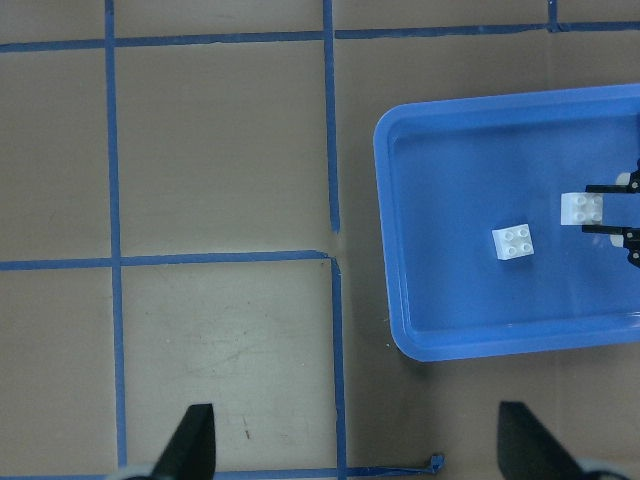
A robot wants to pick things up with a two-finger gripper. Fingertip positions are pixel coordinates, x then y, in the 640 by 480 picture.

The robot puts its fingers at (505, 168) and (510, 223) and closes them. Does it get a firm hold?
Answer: No

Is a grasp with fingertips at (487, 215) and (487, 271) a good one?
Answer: No

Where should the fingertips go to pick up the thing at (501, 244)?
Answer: [[484, 247], [534, 236]]

